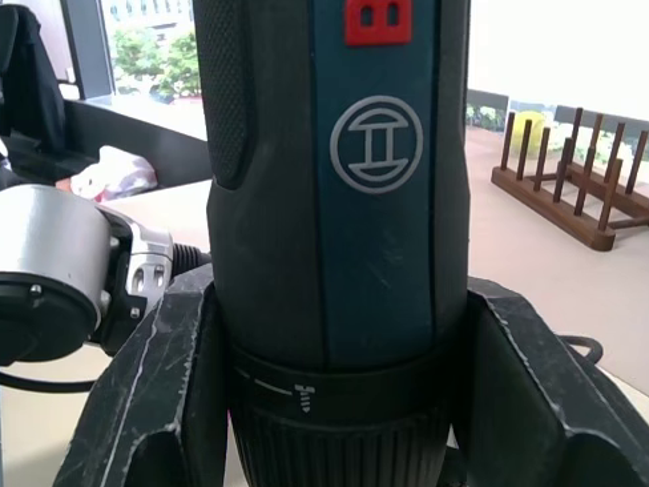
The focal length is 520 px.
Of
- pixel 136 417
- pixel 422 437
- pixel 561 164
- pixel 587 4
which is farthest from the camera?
pixel 587 4

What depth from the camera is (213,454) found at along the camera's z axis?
2.77 inches

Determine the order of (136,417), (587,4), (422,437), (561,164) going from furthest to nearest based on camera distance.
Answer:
(587,4)
(561,164)
(422,437)
(136,417)

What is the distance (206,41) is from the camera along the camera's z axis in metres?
0.063

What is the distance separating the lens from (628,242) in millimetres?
539

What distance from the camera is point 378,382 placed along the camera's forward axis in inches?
2.89

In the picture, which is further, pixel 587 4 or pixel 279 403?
pixel 587 4

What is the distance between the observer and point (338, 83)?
60 mm

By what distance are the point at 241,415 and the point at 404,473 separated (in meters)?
0.027

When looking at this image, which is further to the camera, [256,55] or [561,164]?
[561,164]

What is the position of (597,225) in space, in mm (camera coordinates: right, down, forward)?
(280, -19, 533)

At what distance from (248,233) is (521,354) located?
0.038 m

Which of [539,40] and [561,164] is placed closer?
[561,164]

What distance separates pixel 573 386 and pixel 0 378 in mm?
269

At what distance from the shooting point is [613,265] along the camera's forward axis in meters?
0.498

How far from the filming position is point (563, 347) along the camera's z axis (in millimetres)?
68

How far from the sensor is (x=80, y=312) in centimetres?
22.4

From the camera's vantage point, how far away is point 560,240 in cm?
54.5

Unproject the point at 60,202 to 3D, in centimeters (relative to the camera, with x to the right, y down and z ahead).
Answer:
(-12.4, -1.9, 23.7)

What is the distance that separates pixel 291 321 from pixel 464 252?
26 mm

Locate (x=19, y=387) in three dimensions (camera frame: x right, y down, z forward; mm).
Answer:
(-156, 74, 257)

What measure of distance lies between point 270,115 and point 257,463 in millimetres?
57

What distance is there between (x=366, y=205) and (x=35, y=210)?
212 mm
